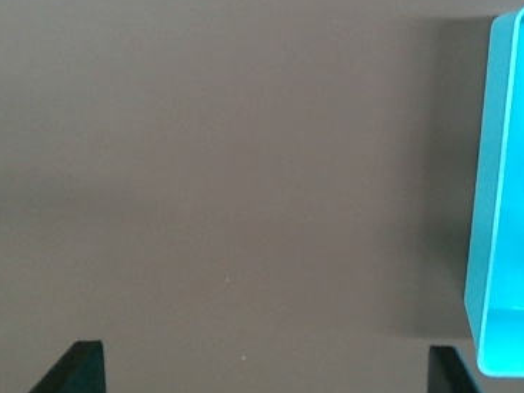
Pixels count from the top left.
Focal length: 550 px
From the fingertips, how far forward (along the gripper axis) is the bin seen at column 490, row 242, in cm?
Roughly 28.5 centimetres ahead of the tips.
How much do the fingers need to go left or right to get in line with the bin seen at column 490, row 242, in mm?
Should be 164 millimetres to the right.
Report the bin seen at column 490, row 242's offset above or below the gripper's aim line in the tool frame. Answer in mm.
It's 44 millimetres down.
